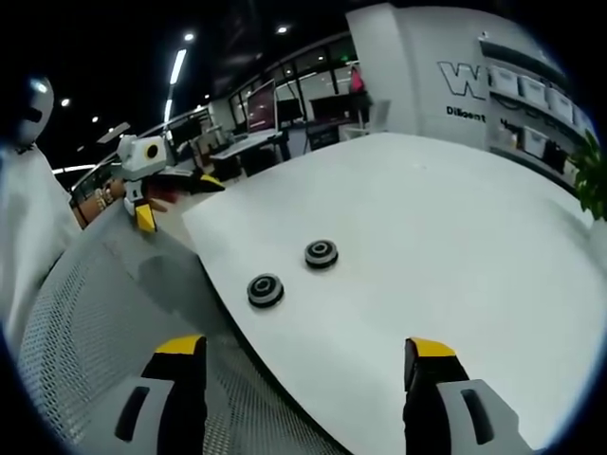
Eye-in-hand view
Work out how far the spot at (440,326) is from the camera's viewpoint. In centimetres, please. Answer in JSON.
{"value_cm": 15}
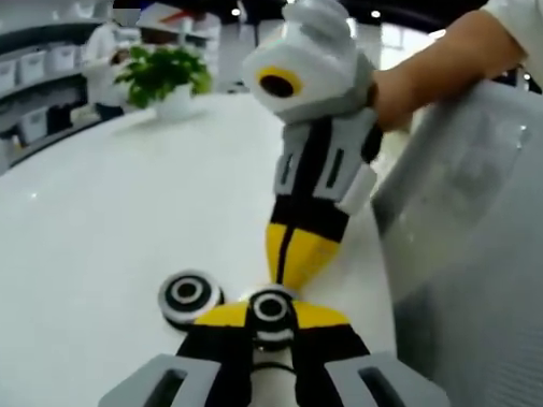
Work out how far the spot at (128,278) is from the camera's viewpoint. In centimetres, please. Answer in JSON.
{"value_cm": 16}
